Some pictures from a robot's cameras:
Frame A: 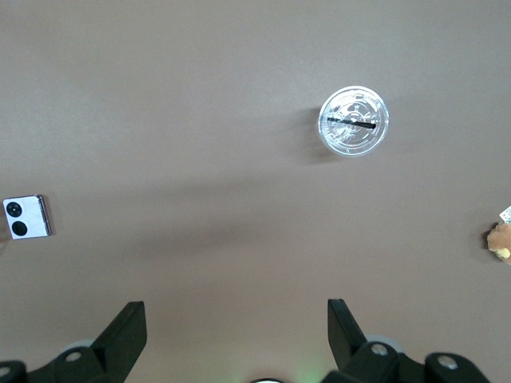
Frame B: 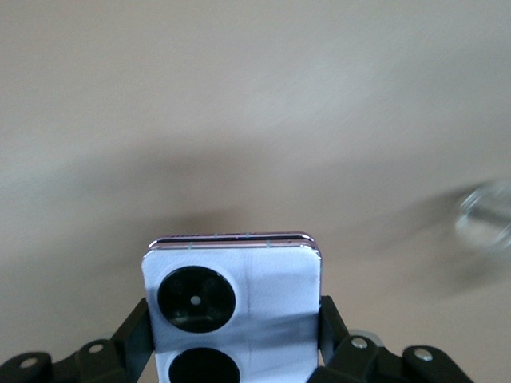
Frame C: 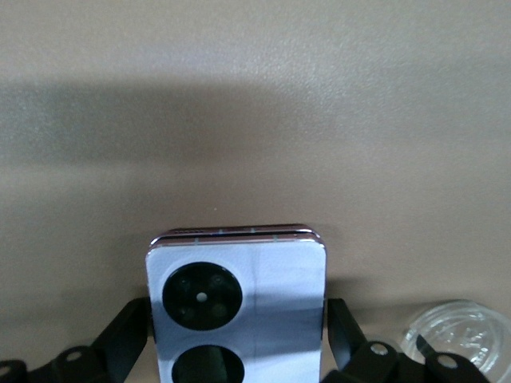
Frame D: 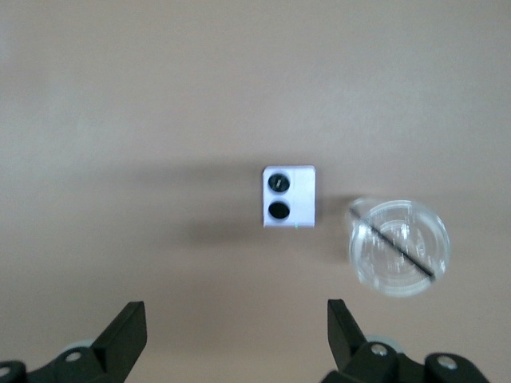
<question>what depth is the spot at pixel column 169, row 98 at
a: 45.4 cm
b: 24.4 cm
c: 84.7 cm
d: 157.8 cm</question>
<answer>a</answer>
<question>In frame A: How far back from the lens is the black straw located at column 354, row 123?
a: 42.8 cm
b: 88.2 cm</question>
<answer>a</answer>
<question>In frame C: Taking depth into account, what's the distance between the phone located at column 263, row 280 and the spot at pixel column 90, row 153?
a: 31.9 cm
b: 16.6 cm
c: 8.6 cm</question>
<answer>c</answer>
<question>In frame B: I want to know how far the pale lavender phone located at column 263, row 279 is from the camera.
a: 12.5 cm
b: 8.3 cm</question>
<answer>a</answer>
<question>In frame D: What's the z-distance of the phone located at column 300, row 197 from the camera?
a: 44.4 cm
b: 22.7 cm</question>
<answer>a</answer>
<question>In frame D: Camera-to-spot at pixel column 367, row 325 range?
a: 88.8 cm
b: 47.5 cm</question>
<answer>b</answer>
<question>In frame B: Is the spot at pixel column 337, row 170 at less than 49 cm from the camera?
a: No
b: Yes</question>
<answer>b</answer>
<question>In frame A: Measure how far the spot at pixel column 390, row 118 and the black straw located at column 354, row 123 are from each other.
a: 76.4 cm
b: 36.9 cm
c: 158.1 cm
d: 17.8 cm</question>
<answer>d</answer>
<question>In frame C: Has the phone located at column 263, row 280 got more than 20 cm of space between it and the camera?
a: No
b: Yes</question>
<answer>a</answer>
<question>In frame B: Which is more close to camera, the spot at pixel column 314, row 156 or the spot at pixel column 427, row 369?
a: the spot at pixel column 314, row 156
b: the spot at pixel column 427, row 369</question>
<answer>b</answer>
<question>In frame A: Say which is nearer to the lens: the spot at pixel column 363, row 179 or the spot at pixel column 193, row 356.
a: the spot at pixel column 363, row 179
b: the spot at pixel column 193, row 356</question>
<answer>a</answer>
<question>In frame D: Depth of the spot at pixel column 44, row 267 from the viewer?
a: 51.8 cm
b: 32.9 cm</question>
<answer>a</answer>
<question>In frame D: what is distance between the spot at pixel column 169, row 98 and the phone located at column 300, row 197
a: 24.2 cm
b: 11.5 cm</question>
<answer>a</answer>
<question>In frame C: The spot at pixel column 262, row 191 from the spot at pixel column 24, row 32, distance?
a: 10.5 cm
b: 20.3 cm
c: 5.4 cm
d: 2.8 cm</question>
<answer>a</answer>
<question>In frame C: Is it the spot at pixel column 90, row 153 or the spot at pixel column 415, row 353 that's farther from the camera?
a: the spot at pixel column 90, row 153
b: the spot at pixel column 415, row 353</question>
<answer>b</answer>
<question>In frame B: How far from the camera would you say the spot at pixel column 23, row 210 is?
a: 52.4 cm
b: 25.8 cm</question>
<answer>b</answer>
